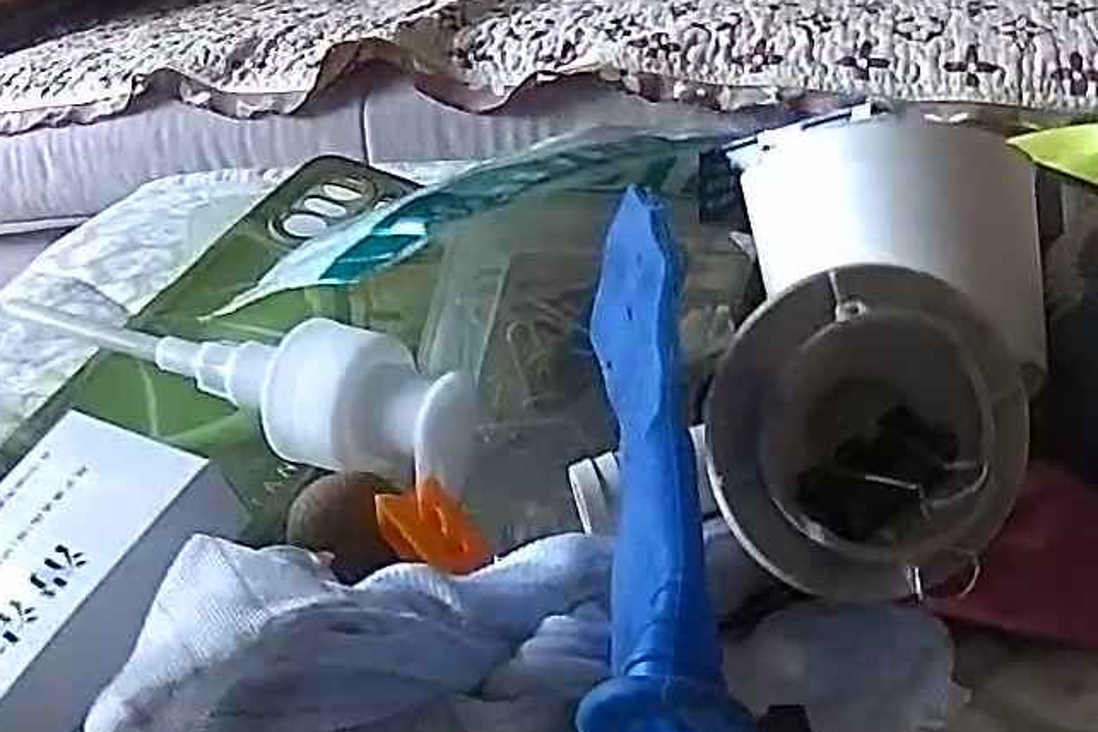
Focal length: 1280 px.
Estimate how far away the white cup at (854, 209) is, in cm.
18.7
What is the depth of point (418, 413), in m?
0.178
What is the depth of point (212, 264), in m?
0.228
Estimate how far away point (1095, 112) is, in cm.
57.8
